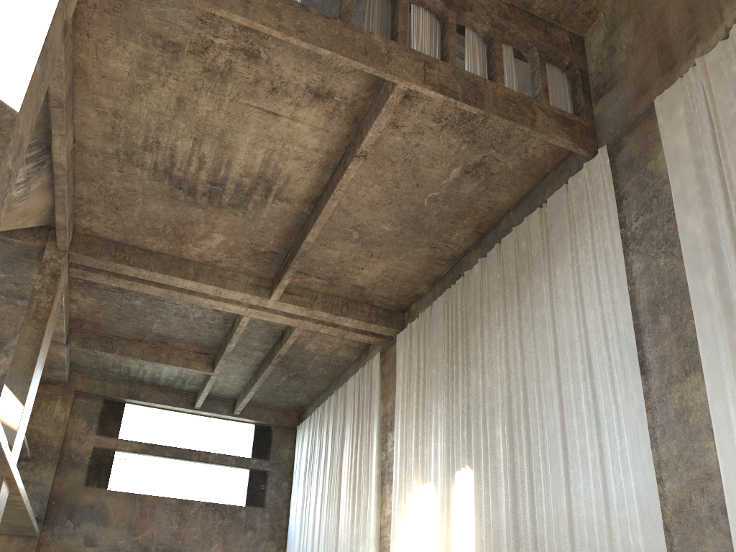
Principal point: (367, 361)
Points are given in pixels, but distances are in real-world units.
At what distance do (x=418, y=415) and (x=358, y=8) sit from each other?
29.2 feet

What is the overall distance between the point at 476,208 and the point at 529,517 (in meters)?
6.18

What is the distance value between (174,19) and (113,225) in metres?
5.75

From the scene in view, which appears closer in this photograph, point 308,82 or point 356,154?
point 308,82

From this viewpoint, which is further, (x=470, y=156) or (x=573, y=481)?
(x=470, y=156)

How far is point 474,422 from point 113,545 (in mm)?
14309

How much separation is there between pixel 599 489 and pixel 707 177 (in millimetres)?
4295

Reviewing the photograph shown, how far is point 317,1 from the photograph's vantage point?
13.3m

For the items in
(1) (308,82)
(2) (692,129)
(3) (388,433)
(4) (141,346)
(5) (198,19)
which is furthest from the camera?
(4) (141,346)

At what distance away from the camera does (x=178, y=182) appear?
40.4 feet

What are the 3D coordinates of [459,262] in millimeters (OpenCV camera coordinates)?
(2081, -2241, 14342)

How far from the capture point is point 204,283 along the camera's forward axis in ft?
48.6

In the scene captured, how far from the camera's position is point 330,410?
67.3 feet

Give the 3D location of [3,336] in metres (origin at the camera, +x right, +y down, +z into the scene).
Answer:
(-9.84, -0.69, 17.07)

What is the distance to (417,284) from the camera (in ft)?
50.7

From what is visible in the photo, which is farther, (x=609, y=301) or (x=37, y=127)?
(x=37, y=127)

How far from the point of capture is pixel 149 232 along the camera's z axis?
13.9 meters

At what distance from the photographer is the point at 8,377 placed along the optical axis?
40.7ft

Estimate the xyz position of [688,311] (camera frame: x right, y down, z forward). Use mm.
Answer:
(4081, -634, 8032)

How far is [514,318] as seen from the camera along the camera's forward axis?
1148cm

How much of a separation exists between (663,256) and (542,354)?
251 centimetres

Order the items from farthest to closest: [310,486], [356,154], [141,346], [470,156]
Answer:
[310,486], [141,346], [470,156], [356,154]

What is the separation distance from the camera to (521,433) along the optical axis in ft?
34.7
